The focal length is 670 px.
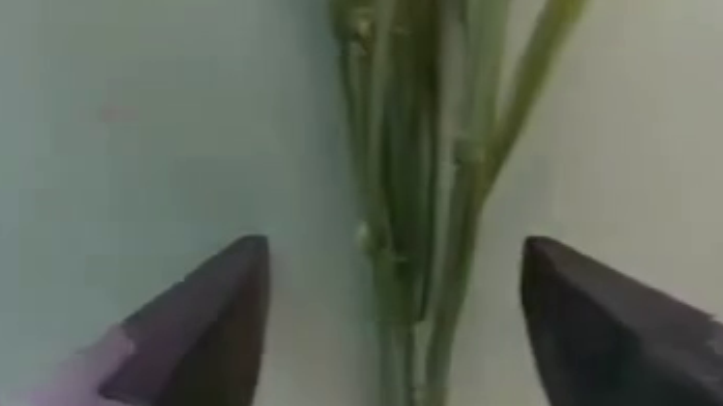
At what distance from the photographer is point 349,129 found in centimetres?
10.5

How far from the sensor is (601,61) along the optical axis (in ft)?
0.38

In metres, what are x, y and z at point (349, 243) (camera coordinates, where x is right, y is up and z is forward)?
(-0.002, -0.006, 0.111)

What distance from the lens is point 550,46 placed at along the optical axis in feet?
0.36

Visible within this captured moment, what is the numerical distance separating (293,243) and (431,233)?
0.02m

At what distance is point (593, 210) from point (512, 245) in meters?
0.02

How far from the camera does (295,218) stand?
0.11 metres

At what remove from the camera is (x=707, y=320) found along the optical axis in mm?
78

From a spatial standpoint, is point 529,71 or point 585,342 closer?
point 585,342

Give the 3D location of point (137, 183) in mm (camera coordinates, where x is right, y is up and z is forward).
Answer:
(-35, 3, 103)

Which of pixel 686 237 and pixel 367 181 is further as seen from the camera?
pixel 686 237

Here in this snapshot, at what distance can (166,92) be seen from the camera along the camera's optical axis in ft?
0.33

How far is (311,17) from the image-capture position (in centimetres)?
10.1

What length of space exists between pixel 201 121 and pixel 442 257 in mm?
44

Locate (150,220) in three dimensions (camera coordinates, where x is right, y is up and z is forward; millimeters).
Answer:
(-33, -3, 105)

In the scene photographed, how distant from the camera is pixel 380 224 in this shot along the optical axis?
0.11m

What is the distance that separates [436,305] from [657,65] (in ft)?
0.19

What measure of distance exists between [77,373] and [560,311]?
0.201 ft

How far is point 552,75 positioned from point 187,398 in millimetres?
78

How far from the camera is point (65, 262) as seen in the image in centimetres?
10.4
